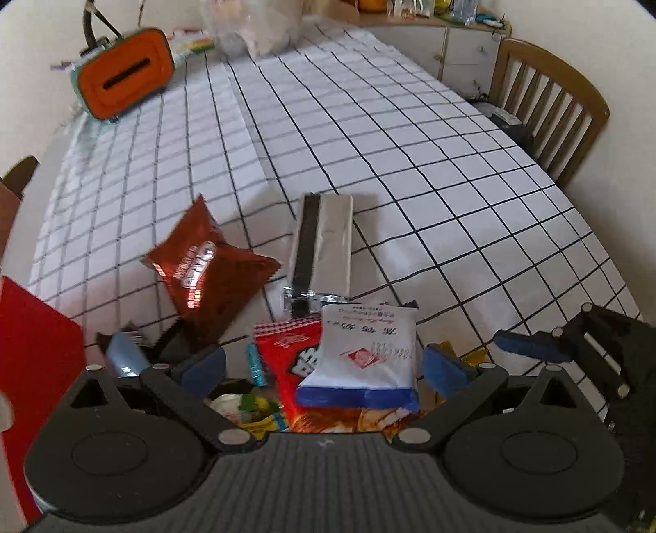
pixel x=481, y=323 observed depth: 22 centimetres
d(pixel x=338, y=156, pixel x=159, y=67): 42 centimetres
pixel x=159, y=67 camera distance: 41 centimetres
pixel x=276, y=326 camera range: 22 centimetres
